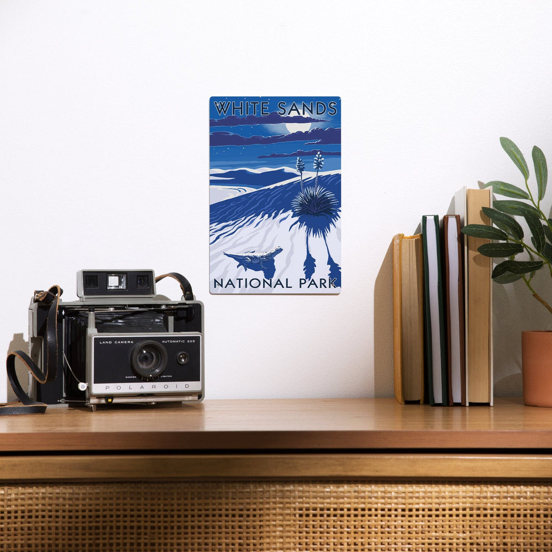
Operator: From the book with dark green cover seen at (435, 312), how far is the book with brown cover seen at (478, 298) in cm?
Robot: 5.0 cm
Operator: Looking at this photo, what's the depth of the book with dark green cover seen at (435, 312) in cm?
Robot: 92.9 cm
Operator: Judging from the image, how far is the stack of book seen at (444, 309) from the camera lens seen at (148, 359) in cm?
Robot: 33.7 cm
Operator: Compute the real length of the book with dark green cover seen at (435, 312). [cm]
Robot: 21.5 cm
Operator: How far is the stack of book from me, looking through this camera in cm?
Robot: 93.2 cm
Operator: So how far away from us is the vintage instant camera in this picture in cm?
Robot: 87.3 cm
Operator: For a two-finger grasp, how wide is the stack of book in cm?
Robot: 11.1 cm
